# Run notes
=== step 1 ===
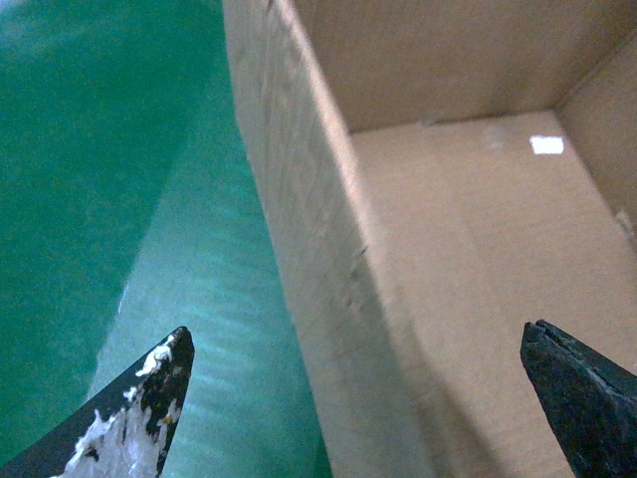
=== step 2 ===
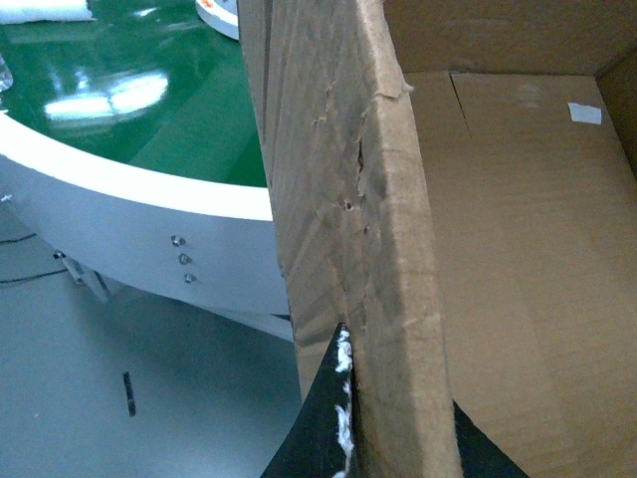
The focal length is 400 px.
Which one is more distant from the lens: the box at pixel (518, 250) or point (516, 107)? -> point (516, 107)
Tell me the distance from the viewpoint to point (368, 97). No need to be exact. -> 63 mm
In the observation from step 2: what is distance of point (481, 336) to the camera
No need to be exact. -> 252 mm
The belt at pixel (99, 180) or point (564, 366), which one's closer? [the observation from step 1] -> point (564, 366)
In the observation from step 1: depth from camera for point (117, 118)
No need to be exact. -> 328 mm
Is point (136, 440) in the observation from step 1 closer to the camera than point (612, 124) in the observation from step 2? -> yep
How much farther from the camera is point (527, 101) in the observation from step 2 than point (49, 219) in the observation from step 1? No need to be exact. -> 60 mm
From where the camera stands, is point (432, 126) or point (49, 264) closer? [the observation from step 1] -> point (49, 264)
